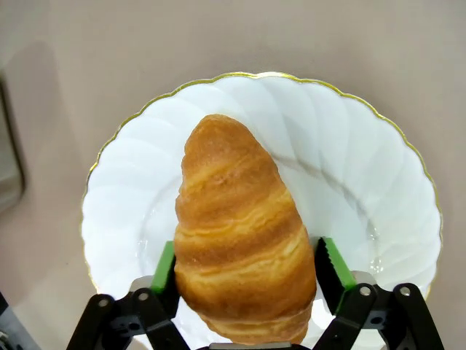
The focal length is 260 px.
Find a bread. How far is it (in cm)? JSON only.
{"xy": [237, 218], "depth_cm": 10.0}
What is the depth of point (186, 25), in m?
0.12
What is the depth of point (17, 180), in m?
0.15
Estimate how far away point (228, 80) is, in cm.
11.3
